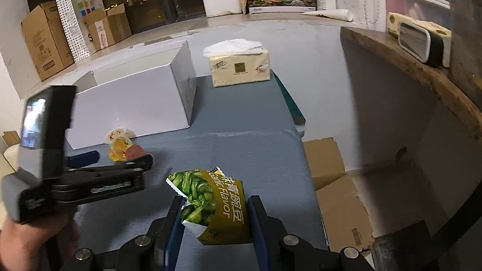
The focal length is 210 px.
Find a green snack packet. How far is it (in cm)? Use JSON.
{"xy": [214, 214], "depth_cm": 9.7}
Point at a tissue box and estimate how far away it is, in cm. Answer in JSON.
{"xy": [230, 68], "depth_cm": 42.7}
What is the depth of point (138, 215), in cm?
23.3
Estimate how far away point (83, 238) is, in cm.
21.2
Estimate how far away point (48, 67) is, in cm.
72.3
